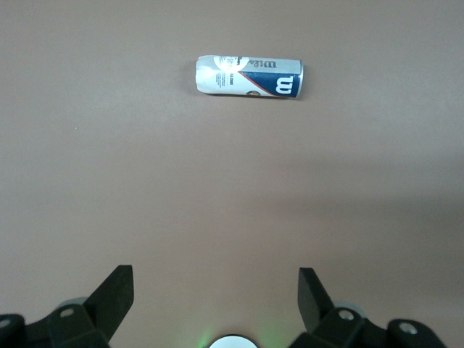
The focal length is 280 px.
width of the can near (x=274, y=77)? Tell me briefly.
Around 72 mm, I'd say.
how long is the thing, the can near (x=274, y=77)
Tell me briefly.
211 mm end to end.
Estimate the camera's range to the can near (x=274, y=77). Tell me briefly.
About 550 mm from the camera.
